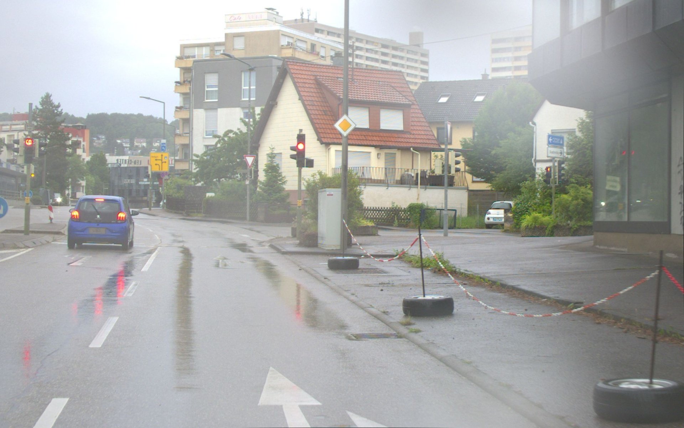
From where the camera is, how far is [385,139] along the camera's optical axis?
68.5 m

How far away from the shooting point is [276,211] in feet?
213

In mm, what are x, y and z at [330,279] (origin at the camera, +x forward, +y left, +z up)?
(20946, 154, -1192)

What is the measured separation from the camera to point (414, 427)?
314 inches

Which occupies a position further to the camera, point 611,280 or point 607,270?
point 607,270

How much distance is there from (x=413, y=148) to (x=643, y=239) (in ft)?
148

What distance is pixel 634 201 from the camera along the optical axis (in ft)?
83.4

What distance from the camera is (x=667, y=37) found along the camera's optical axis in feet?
67.0

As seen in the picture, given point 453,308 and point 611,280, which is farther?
point 611,280

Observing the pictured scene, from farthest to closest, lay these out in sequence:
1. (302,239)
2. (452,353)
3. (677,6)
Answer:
(302,239)
(677,6)
(452,353)

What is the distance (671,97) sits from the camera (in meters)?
23.2

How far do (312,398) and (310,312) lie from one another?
6683 millimetres

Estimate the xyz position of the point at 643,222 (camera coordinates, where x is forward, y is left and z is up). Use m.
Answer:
(24.92, -6.21, -0.25)

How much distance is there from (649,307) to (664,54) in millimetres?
7541

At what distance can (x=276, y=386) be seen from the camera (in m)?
9.46

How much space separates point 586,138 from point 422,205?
8.85m

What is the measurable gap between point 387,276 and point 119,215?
1277cm

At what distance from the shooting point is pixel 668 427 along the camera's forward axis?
7607 millimetres

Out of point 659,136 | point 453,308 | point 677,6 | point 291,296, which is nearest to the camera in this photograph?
point 453,308

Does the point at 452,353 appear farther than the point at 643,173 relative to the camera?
No

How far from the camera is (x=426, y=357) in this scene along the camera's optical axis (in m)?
11.4

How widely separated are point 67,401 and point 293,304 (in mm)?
8097

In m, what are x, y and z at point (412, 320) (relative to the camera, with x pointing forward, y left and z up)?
(13.92, -0.83, -1.25)
